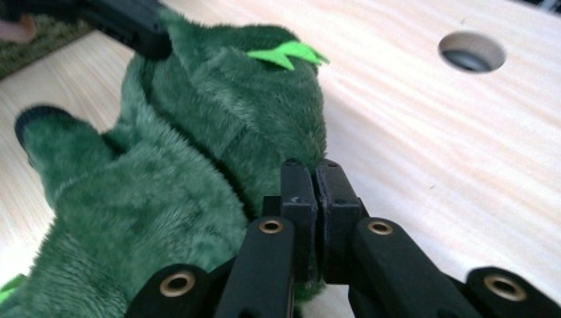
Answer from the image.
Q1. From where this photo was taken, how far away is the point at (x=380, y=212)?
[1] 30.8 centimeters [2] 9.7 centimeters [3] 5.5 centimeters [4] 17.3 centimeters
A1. [4]

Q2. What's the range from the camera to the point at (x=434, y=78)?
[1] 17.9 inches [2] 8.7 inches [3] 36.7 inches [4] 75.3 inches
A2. [2]

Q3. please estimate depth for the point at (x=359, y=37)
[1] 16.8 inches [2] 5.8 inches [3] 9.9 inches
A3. [3]

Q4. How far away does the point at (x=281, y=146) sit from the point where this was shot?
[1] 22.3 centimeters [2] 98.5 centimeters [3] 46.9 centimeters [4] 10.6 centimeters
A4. [4]

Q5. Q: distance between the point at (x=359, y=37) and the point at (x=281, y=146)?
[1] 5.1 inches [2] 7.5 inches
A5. [2]

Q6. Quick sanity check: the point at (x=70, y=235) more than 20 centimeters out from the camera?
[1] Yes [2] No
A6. [2]

